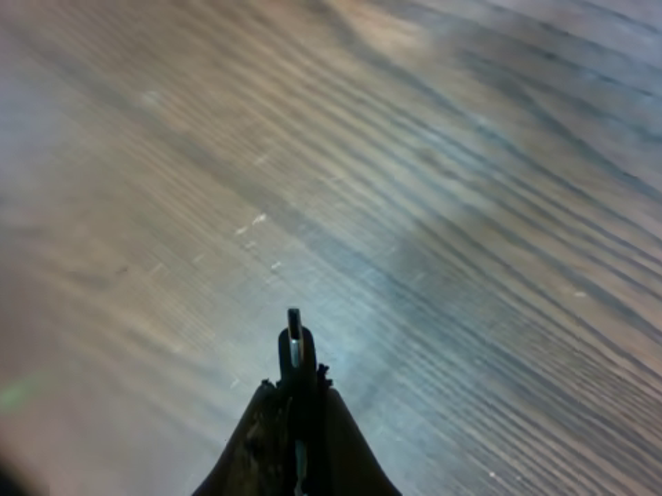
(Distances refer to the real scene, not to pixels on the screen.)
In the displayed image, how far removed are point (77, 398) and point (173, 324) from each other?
101 millimetres

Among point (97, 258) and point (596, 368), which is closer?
point (596, 368)

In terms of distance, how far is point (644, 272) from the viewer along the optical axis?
0.132 metres

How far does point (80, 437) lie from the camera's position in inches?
10.35

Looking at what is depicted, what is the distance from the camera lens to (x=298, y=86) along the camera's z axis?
0.510ft

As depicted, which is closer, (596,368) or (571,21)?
(571,21)

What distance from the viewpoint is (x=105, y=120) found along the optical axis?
0.192 meters

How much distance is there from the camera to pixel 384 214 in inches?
6.16

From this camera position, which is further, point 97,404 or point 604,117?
point 97,404

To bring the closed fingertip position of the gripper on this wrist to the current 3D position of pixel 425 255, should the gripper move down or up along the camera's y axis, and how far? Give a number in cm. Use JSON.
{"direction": "up", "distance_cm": 3.2}

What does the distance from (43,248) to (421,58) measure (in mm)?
212

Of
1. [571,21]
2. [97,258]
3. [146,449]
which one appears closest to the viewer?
[571,21]

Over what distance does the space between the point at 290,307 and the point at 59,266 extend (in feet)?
0.447

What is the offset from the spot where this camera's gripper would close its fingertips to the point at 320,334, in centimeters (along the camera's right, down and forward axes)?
(0.0, 0.0, 8.4)

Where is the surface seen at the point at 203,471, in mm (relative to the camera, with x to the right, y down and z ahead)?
(-66, 116, 229)

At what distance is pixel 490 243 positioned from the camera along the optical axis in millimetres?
146

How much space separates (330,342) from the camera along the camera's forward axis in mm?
178

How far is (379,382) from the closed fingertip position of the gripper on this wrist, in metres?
0.085

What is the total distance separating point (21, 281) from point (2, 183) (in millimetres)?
56

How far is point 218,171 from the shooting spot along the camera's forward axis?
0.580 feet

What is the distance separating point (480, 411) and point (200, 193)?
136mm

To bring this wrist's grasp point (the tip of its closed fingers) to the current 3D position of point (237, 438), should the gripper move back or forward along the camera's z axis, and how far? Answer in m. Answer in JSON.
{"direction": "back", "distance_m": 0.027}

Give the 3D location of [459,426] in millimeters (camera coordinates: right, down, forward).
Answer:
(47, 66, 167)

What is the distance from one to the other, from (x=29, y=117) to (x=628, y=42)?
0.794 feet

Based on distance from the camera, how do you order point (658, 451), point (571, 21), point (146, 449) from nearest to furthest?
point (571, 21) → point (658, 451) → point (146, 449)

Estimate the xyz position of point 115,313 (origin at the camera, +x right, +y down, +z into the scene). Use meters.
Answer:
(-0.110, 0.033, 0.222)

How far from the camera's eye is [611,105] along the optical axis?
0.124 meters
